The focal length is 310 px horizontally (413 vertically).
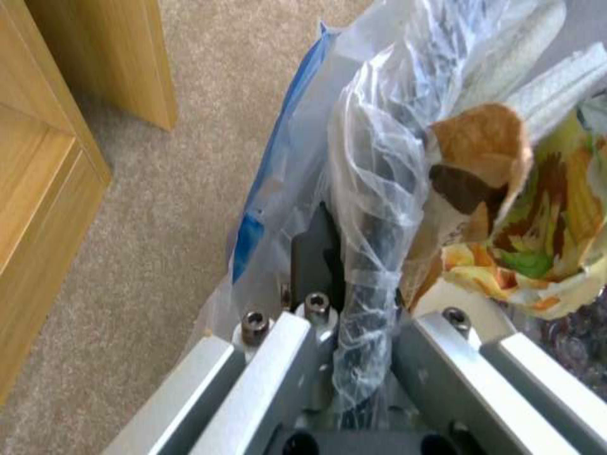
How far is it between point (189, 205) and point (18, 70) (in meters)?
0.204

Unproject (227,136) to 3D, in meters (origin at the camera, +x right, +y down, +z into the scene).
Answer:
(-0.116, -0.109, 0.478)

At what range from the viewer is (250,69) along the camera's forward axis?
525 mm

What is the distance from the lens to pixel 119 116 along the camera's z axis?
449 mm

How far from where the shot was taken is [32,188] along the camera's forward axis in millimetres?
305

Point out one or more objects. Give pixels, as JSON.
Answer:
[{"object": "crinkly plastic bag", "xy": [373, 163]}]

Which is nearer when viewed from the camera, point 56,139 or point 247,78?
point 56,139

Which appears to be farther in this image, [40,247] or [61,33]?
[61,33]

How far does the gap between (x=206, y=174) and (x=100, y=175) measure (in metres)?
0.133

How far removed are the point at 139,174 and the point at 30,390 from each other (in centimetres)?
22.5

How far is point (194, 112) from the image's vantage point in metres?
0.478

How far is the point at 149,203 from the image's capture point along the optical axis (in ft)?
1.383

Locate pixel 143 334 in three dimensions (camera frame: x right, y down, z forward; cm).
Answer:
(-19.3, 9.6, 37.2)

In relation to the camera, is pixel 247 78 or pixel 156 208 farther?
pixel 247 78

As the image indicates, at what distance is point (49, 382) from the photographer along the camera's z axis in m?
0.338

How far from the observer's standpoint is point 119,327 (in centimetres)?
36.9

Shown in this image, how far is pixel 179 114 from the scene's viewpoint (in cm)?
47.2

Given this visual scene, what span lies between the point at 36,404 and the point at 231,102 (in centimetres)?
38.4
